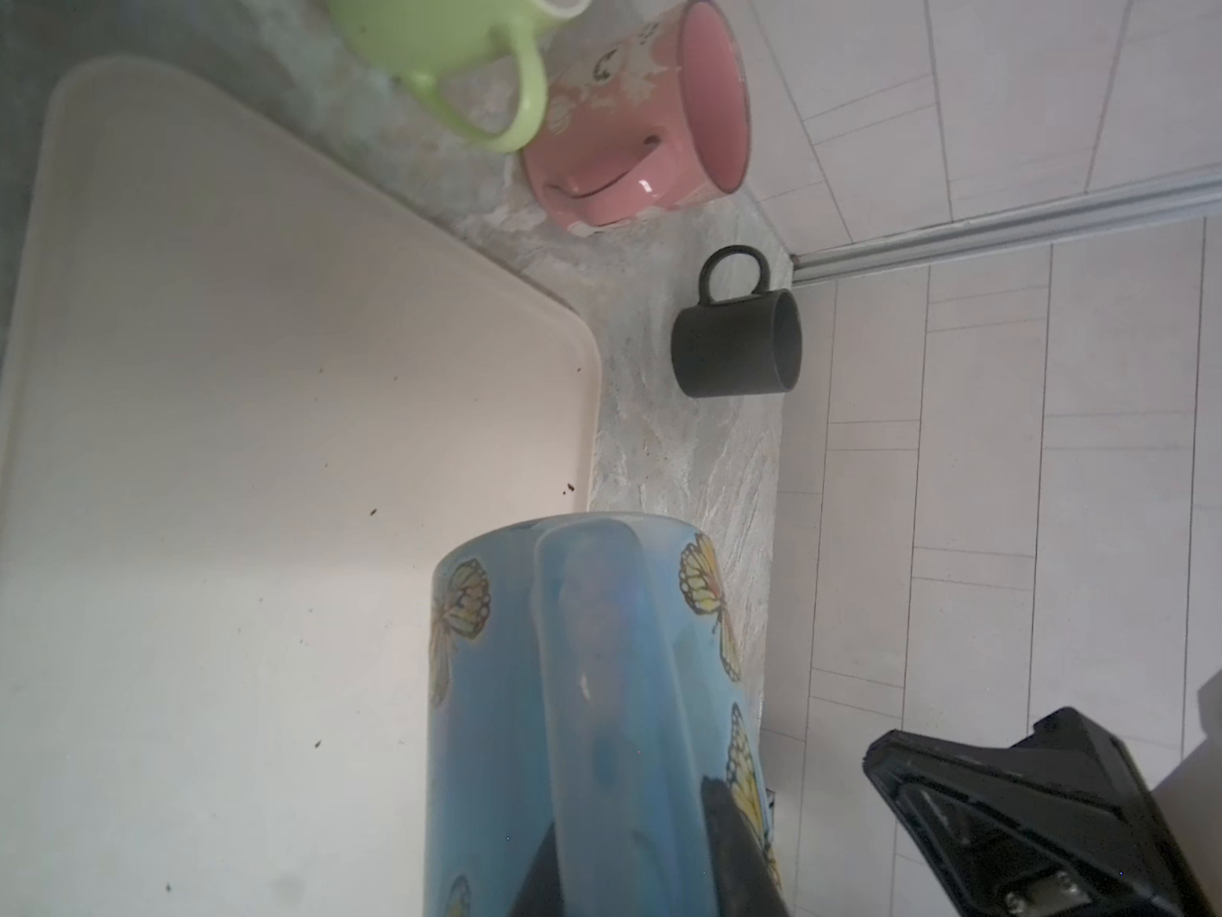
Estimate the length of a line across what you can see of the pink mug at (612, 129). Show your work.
Real size ≈ 14.2 cm
Edges: (523, 161), (744, 84)
Size in pixels = √((744 - 523)² + (161 - 84)²) = 234 px
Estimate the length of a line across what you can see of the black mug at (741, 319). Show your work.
Real size ≈ 11.5 cm
Edges: (674, 323), (797, 317)
Size in pixels = √((797 - 674)² + (323 - 317)²) = 123 px
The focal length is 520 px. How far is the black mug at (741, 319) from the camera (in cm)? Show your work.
Distance = focal length × real size / size in pixels = 520 × 11.5 / 123 = 48.6 cm
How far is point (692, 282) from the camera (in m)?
0.514
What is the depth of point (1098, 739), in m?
0.208
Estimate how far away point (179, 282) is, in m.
0.193
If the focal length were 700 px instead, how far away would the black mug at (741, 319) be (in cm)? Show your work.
Distance = focal length × real size / size in pixels = 700 × 11.5 / 123 = 65.4 cm
